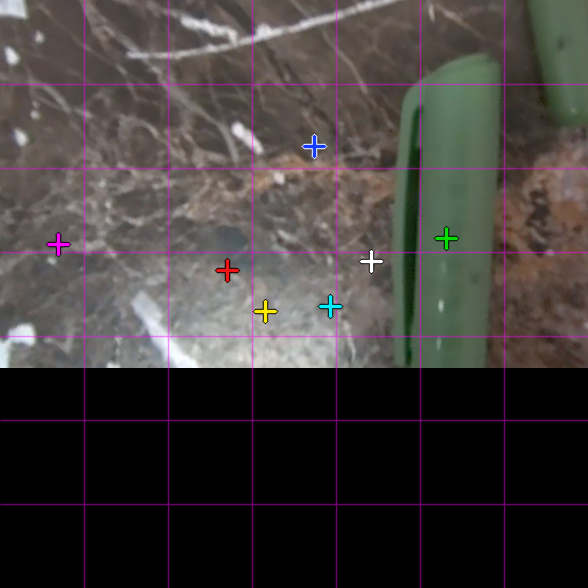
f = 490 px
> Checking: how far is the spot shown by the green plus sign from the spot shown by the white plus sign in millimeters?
21 mm
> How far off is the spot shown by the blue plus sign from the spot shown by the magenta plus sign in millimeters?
56 mm
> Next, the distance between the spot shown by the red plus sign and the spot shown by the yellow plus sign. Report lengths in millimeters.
11 mm
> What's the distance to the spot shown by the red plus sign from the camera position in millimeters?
105 mm
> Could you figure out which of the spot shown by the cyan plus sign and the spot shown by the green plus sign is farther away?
the spot shown by the cyan plus sign
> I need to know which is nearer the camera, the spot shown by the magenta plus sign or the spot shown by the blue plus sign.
the spot shown by the blue plus sign
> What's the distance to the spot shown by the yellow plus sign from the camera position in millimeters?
104 mm
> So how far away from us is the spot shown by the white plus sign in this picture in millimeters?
95 mm
